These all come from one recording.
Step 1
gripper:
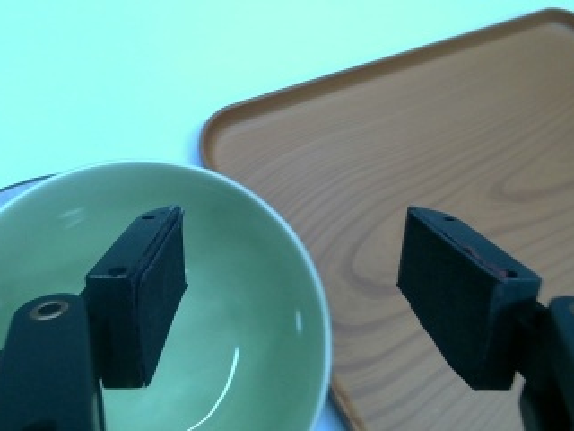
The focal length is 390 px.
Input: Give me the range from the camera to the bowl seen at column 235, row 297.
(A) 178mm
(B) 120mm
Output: A
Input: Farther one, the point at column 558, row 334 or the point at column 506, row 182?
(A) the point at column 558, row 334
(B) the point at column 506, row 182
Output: B
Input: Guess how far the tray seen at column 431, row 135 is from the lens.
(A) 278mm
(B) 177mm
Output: A
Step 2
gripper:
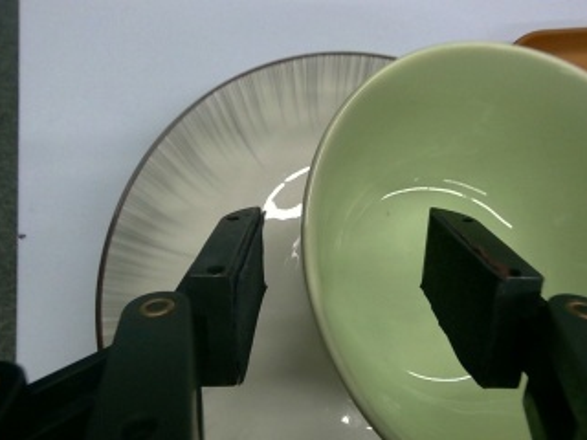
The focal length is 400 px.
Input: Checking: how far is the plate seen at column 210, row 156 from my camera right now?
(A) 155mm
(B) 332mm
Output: A
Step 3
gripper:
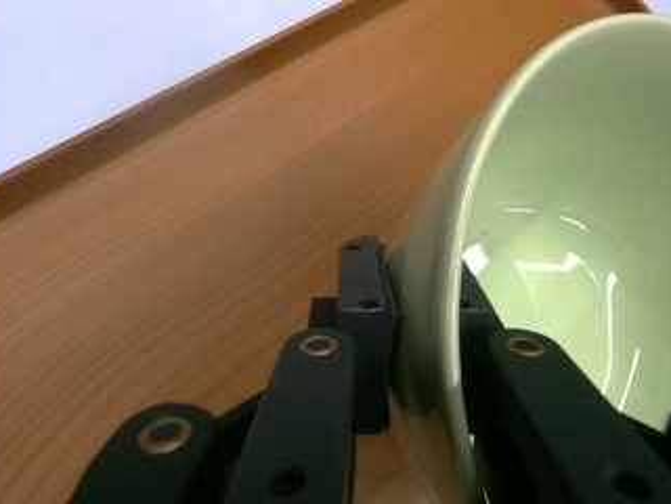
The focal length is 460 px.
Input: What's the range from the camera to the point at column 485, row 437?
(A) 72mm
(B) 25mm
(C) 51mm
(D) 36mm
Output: A
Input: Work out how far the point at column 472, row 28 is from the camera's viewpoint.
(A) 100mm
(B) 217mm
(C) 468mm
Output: B
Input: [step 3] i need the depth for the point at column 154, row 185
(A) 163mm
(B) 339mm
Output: A
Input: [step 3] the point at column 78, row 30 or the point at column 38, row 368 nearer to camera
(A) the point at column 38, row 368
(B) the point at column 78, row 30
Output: A
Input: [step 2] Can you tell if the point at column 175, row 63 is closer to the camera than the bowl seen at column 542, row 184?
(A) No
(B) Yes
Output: A
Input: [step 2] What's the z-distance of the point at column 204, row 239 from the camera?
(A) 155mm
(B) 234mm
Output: A
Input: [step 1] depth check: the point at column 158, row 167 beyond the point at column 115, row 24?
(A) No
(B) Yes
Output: A
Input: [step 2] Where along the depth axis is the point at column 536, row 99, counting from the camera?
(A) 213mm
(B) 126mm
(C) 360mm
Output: B
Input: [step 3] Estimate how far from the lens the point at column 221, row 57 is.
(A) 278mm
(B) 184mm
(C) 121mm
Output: B
